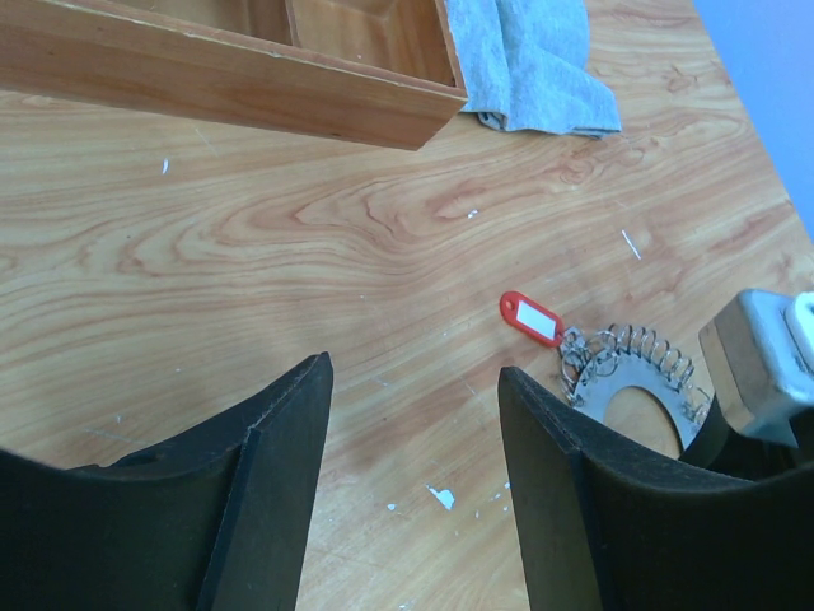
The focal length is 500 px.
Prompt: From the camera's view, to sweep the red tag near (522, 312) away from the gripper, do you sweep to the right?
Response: yes

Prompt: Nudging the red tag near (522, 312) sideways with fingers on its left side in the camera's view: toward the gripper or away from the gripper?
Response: away from the gripper

